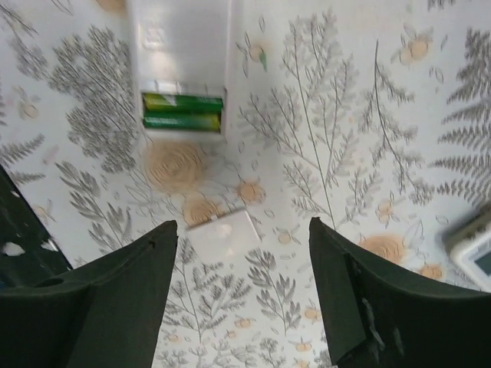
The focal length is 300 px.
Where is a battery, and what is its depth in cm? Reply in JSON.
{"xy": [156, 103], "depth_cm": 16.5}
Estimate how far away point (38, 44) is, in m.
0.17
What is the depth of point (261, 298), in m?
0.26
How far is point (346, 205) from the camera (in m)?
0.22
